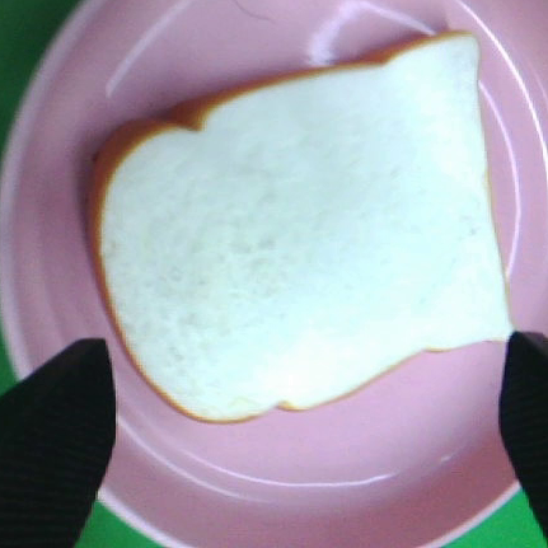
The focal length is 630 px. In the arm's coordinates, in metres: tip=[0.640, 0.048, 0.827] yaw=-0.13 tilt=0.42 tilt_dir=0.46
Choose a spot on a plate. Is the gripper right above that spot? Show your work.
Plate: pixel (401, 464)
Going straight down, the gripper lands at: (224, 296)
Offset right in the image ≈ 0.071 m
Offset up in the image ≈ -0.072 m
Image right, in the arm's axes = (cos(yaw), sin(yaw)) = (cos(-0.13), sin(-0.13)) = (0.992, -0.130)
Image up, in the arm's axes = (-sin(yaw), cos(yaw)) = (0.130, 0.992)
Move = offset right × image right + offset up × image up = 0.071 × (0.992, -0.130) + (-0.072) × (0.130, 0.992) = (0.061, -0.081) m
New position = tip + move = (0.640, 0.048) + (0.061, -0.081) = (0.701, -0.033) m
Distance to move = √(0.061² + (-0.081)²) = 0.101 m
Lined up (within 0.02 m)? 0.101 ≥ 0.02, so no
